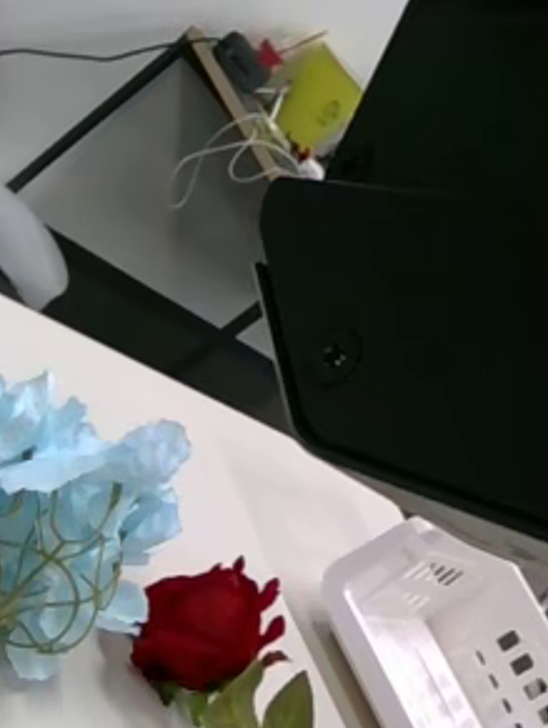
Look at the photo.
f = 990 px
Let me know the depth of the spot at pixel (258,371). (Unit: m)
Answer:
3.709 m
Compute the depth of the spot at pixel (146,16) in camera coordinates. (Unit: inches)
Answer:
90.7 in
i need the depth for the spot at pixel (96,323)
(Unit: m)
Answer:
2.700 m
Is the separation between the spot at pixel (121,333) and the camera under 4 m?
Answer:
yes
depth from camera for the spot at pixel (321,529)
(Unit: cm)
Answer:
89.7 cm
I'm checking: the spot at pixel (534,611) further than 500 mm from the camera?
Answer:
yes
